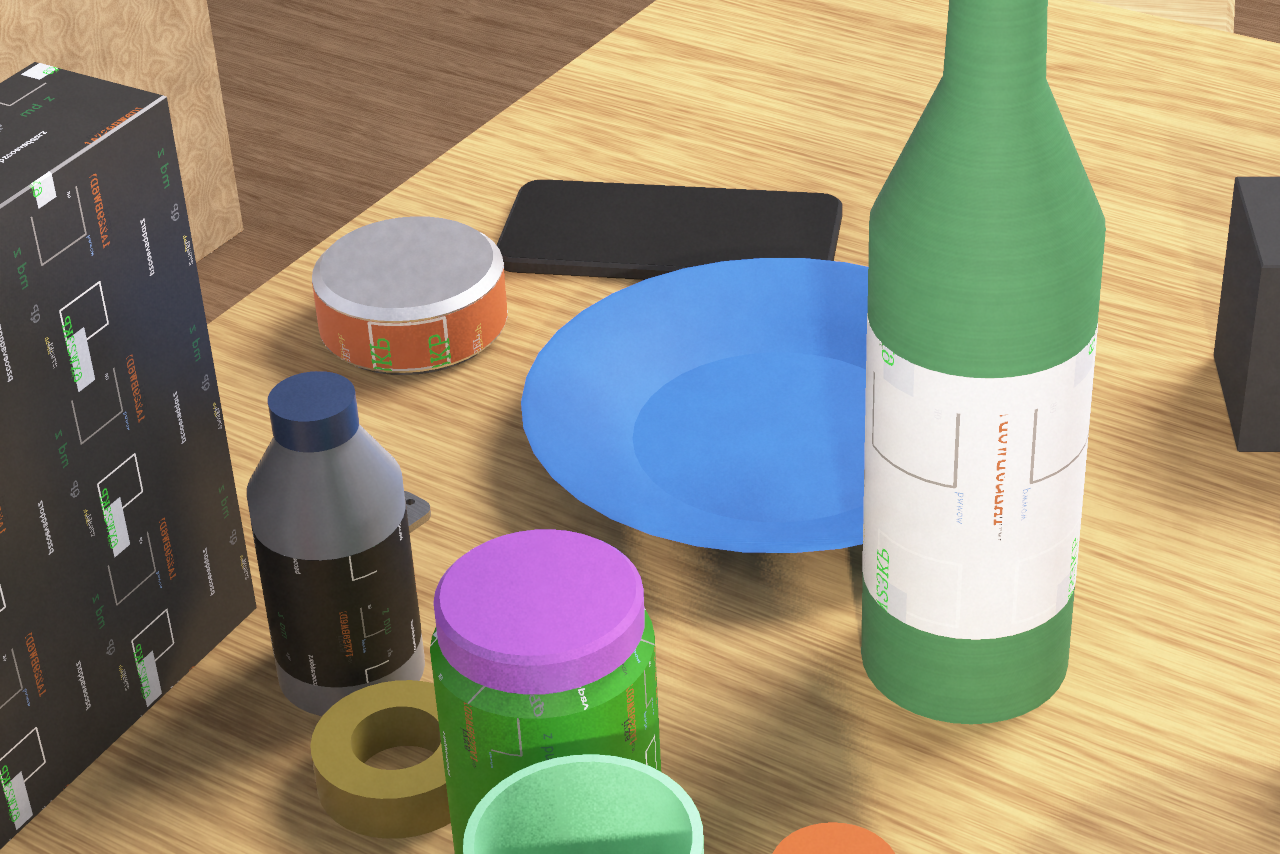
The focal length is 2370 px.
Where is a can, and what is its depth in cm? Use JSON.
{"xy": [410, 295], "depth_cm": 102.8}
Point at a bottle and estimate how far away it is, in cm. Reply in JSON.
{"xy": [332, 547], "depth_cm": 81.7}
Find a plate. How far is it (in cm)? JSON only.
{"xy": [714, 405], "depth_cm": 100.5}
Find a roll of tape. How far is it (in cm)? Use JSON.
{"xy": [376, 789], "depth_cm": 80.5}
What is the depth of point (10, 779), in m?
0.809
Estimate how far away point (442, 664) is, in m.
0.703
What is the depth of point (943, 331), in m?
0.753
